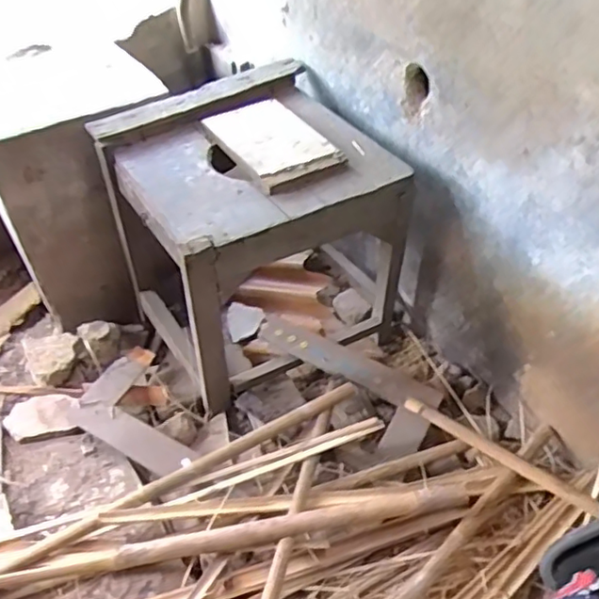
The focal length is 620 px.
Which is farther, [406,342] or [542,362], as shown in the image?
[406,342]

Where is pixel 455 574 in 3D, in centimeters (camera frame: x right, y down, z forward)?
(24.0, 42.2, 95.4)

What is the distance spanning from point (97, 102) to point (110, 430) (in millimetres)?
1009

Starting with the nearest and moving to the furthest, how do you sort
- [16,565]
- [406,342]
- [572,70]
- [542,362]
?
[572,70]
[16,565]
[542,362]
[406,342]

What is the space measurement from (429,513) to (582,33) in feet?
2.421

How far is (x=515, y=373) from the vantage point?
3.731 feet

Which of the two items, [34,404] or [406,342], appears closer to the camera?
[34,404]

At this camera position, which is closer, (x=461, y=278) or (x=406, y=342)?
(x=461, y=278)

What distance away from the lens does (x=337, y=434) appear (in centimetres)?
109.1

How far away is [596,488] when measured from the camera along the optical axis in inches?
40.48

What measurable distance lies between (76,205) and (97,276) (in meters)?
0.183

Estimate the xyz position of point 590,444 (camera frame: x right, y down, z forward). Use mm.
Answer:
(489, 243, 1041)

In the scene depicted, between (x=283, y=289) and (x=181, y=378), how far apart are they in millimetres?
324

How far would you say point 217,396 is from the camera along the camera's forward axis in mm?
1180

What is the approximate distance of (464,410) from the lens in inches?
45.66

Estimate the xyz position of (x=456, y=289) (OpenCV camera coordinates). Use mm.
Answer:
(300, -19, 1188)

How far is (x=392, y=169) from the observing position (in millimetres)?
1033

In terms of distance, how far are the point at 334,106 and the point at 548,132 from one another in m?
0.517

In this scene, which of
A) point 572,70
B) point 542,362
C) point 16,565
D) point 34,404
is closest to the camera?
point 572,70

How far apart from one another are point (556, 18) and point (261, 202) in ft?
1.564

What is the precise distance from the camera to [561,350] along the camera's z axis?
102.3cm

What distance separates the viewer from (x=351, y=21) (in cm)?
112.2

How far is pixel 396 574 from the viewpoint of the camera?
0.968 meters
